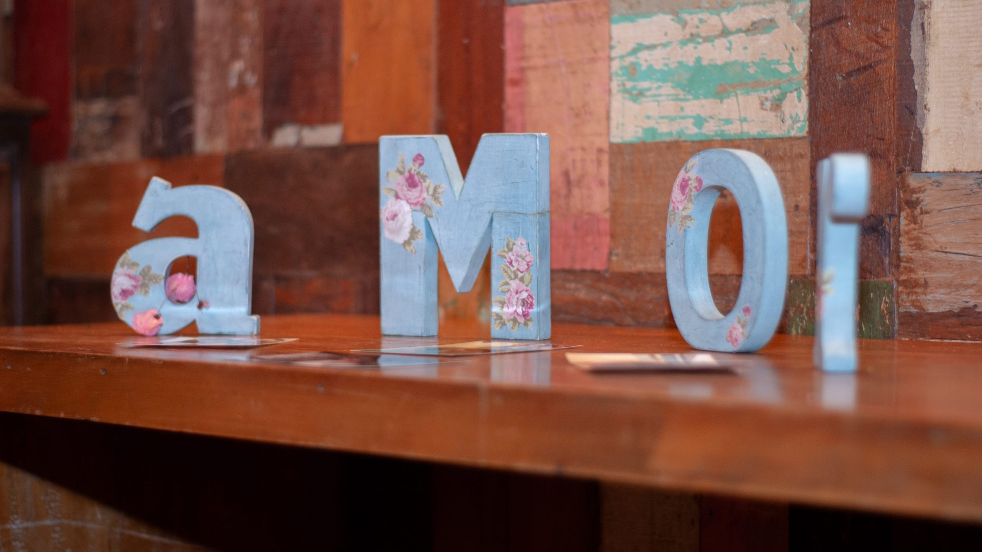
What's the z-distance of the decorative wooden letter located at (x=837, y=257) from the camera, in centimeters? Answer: Its depth is about 67.0 centimeters.
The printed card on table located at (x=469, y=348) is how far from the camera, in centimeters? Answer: Around 77.9 centimeters.
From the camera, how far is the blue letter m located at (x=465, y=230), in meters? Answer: The blue letter m located at (x=465, y=230) sits about 0.829 meters away.
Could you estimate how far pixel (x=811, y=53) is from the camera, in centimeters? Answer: Looks like 87.0 centimeters.
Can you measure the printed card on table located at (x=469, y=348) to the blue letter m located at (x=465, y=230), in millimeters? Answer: I'd say 89 millimeters.
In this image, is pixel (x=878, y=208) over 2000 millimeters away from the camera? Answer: nope
